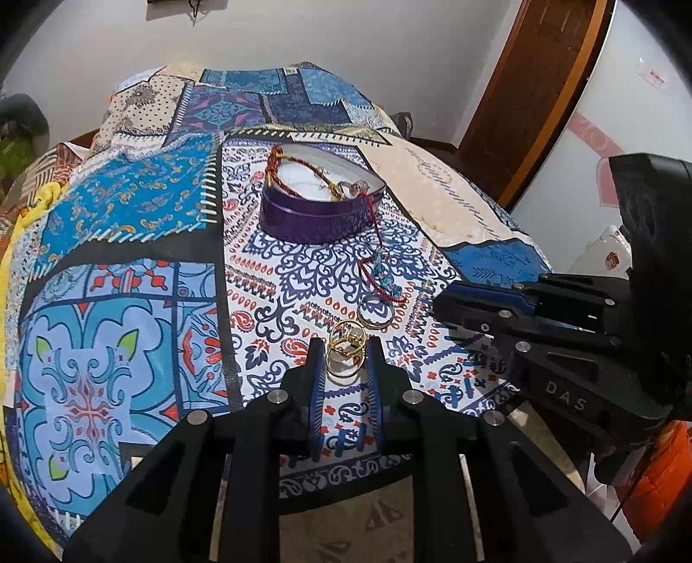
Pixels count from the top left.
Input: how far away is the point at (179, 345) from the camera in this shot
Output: It's roughly 4.7 inches from the lens.
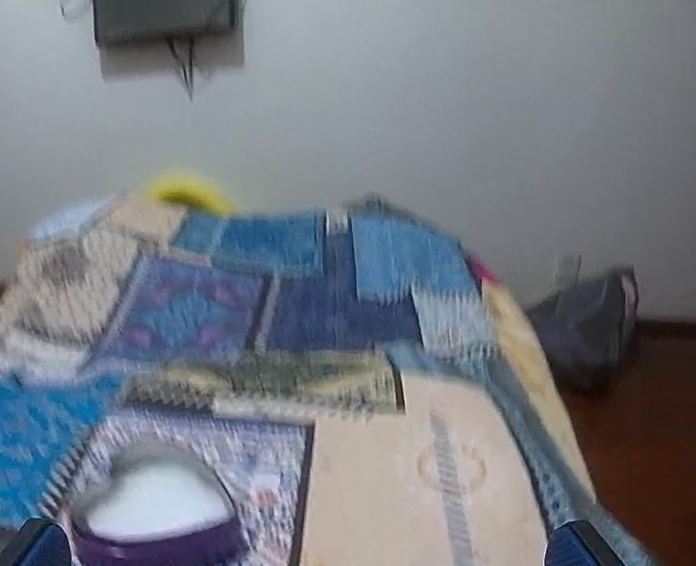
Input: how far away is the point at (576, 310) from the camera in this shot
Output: It's roughly 61.0 inches from the lens.
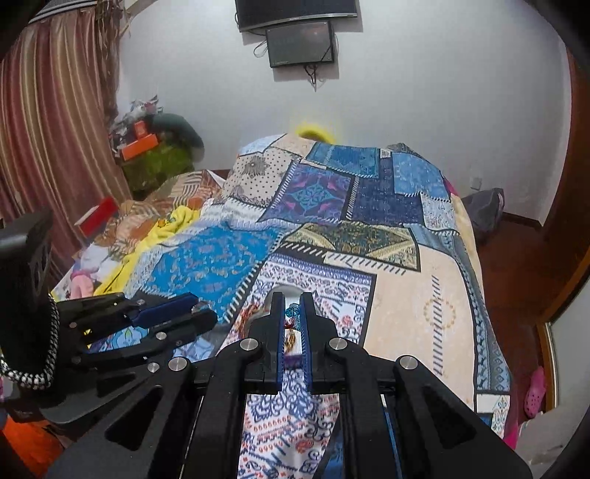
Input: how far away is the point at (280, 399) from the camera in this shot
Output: It's roughly 7.7 inches from the lens.
